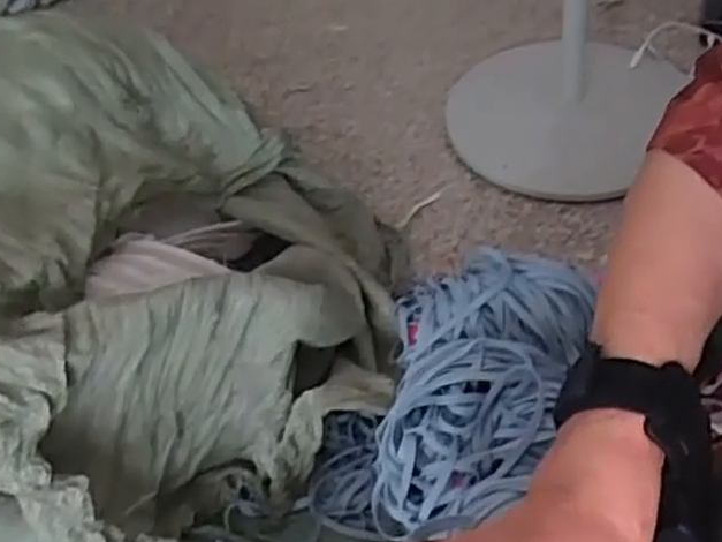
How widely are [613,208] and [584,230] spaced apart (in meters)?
0.070

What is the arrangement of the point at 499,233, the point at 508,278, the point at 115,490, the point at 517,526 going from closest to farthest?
the point at 517,526
the point at 115,490
the point at 508,278
the point at 499,233

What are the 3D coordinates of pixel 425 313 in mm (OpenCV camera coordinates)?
(70, 43, 891)

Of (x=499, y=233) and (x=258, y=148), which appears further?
(x=499, y=233)

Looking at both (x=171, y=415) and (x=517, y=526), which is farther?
(x=171, y=415)

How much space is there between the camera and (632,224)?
36.9 centimetres

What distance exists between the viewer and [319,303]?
32.59 inches

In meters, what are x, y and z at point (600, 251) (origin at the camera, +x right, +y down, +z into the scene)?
(0.334, -0.027, 1.141)

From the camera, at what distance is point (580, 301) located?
863 mm

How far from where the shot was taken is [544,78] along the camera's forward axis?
1455mm

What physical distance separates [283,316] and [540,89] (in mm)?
818

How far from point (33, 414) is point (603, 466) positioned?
486 millimetres

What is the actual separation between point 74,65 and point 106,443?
411 millimetres

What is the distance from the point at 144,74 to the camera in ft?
3.213

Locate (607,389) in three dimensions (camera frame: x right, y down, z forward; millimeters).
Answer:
(99, 47, 332)

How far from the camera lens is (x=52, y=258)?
75.8cm

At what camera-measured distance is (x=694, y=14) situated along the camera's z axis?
1702mm

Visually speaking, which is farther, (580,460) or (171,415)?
(171,415)

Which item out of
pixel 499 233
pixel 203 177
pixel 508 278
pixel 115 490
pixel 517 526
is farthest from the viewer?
pixel 499 233

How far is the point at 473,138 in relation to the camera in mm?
1383

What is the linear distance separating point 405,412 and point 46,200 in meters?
0.401

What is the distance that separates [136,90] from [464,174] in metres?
0.550

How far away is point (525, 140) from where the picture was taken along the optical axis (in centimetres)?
136.6
